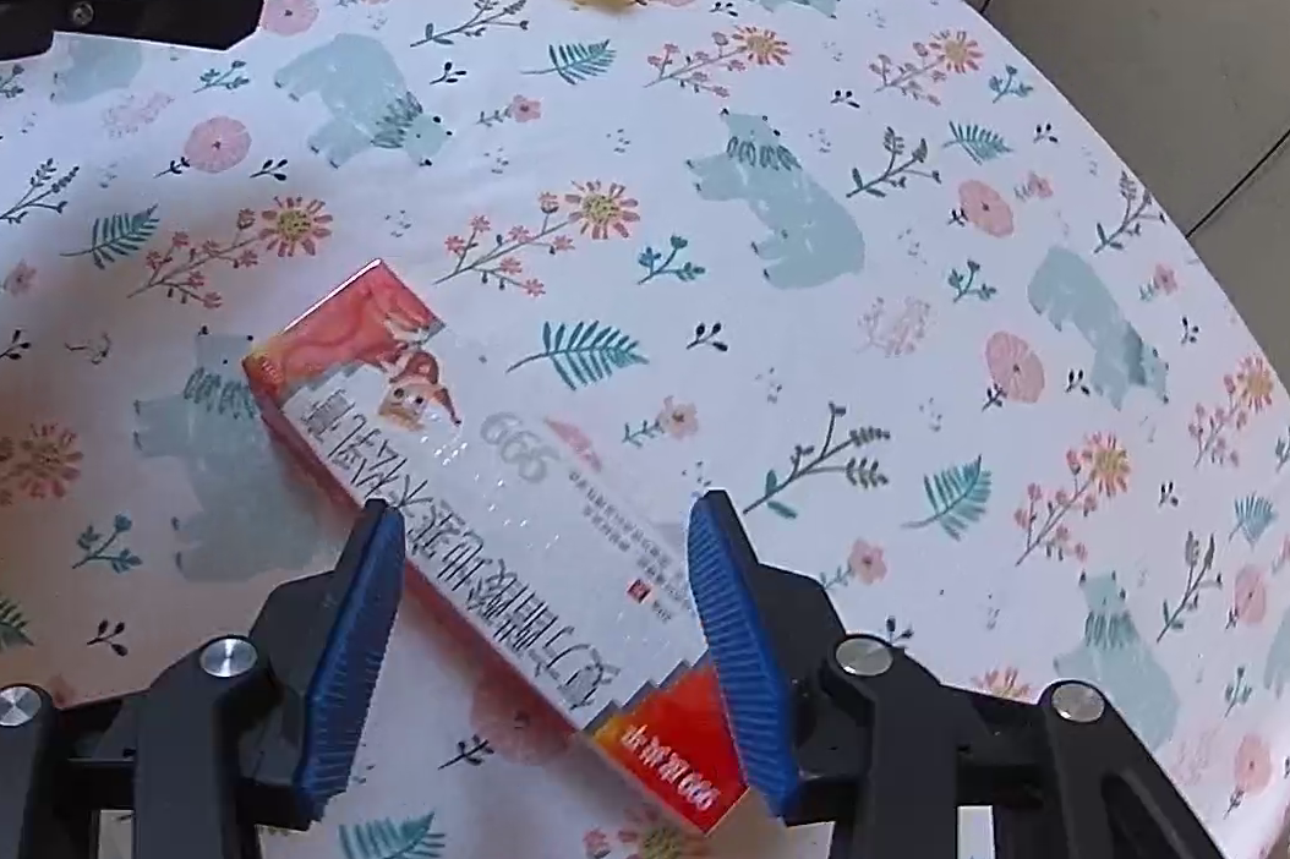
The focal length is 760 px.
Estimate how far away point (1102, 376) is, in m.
0.191
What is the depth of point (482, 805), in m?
0.135
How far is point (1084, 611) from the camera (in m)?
0.159
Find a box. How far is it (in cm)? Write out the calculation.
Pixel: (389, 404)
Edges: (454, 615), (596, 479)
Apparent span = sqrt((596 - 454)**2 + (615 - 479)**2) = 197 px
True span ~ 3.9 cm
Depth = focal length * true span / apparent span = 760 * 3.9 / 197 = 15.0 cm
